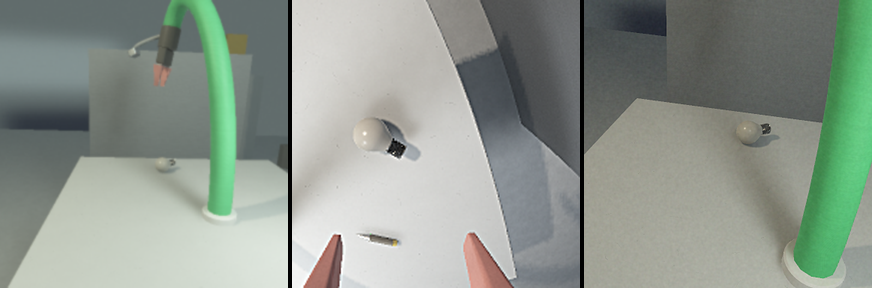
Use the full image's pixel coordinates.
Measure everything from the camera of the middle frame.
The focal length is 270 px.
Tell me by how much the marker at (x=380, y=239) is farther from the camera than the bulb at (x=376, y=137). 12.6 centimeters.
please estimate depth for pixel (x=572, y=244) 184.7 centimeters.
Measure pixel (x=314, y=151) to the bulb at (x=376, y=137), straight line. 14.0 centimeters.
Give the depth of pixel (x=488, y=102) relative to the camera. 135.6 centimeters.
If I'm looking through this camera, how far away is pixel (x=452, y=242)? 54.8 centimeters.
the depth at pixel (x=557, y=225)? 174.3 centimeters.
